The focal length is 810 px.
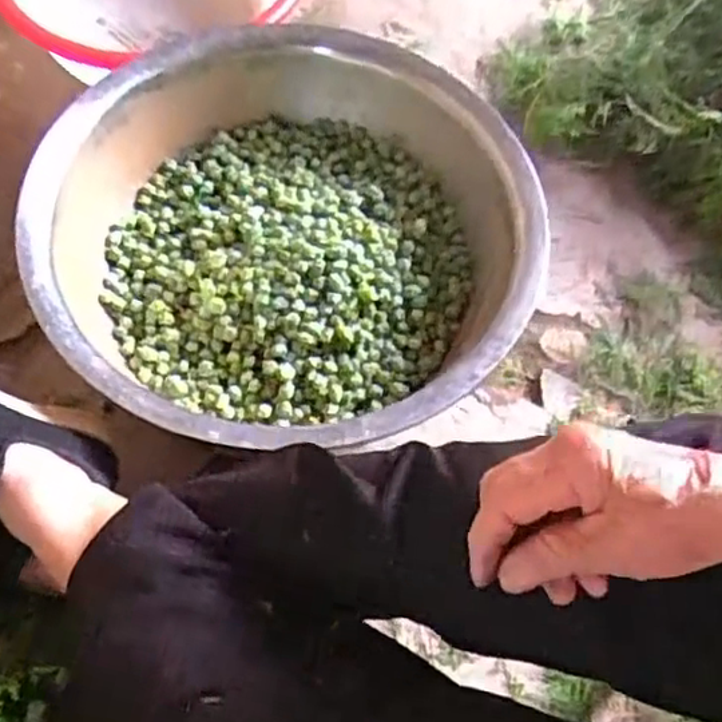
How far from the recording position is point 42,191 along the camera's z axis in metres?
0.675

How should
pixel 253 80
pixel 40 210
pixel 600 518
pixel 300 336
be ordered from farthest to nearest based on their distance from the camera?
pixel 253 80 → pixel 300 336 → pixel 40 210 → pixel 600 518

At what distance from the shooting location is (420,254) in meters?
0.798

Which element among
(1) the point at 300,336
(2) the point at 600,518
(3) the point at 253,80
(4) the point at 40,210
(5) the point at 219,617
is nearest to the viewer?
(2) the point at 600,518

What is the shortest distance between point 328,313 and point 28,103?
1.646ft

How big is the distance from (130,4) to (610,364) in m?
0.700

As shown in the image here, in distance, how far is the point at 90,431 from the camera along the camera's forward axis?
644 mm

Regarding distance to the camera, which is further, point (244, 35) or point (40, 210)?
point (244, 35)

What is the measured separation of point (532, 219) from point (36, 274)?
435 mm

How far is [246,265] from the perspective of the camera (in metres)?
0.768

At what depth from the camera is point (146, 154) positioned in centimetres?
83.3

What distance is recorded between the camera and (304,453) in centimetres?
50.9

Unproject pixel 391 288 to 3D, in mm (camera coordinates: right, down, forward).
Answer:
(26, -70, 778)

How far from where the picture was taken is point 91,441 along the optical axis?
628 millimetres

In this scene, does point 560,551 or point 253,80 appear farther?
point 253,80

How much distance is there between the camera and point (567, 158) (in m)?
0.903

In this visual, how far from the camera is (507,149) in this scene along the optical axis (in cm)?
80.0

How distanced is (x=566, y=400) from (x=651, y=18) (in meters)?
0.489

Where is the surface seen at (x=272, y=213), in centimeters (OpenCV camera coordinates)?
(-9.0, -14.8, 79.4)

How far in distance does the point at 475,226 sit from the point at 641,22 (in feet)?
1.170

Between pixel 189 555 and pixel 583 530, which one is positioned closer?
pixel 583 530

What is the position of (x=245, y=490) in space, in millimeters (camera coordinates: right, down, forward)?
(-75, 82, 510)

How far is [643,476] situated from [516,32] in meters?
0.825
